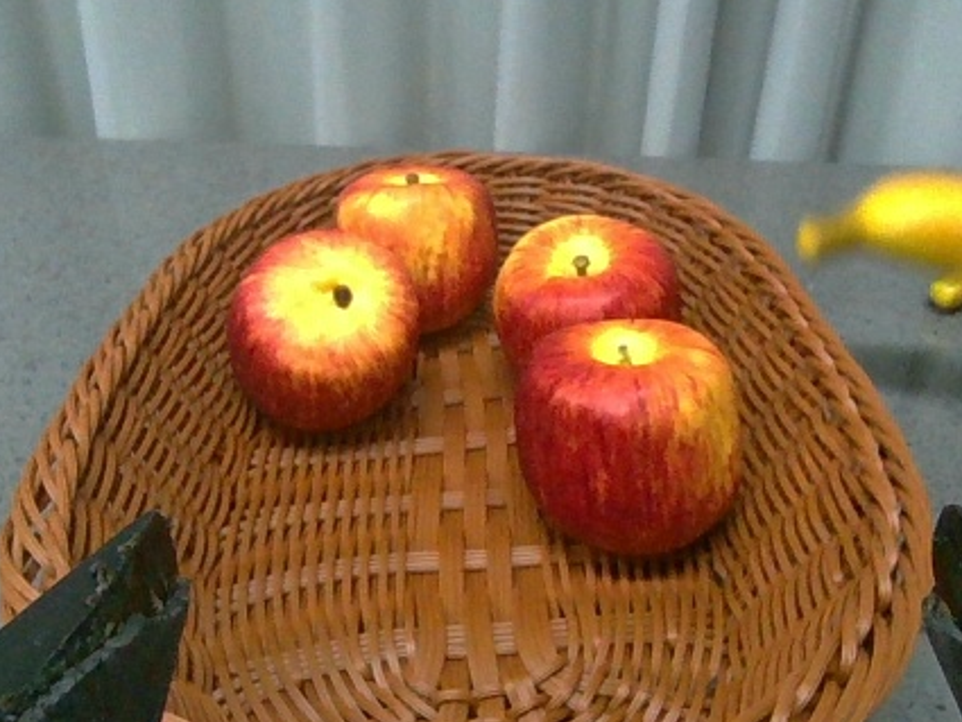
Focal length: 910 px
(1) left/right + up/down from the gripper's centerline to the apple basket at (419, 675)
Use centimetres. Return JSON. Count left and down as positive.
Solution: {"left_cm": 1.9, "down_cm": 13.4}
(2) What's the along-axis gap between the gripper tips and the apple basket? Use centimetres. Return JSON.
Solution: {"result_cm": 8.8}
